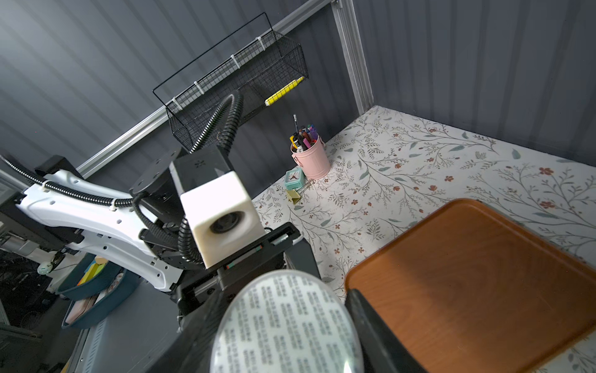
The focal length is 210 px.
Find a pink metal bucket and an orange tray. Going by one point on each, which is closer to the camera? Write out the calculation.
Pink metal bucket: at (311, 159), depth ~ 63.0 cm
Orange tray: at (483, 298), depth ~ 31.8 cm
Compare the depths: 31.8 < 63.0
Answer: orange tray
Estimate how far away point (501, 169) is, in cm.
42.6
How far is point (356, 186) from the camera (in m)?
0.58
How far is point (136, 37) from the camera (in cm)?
50.3
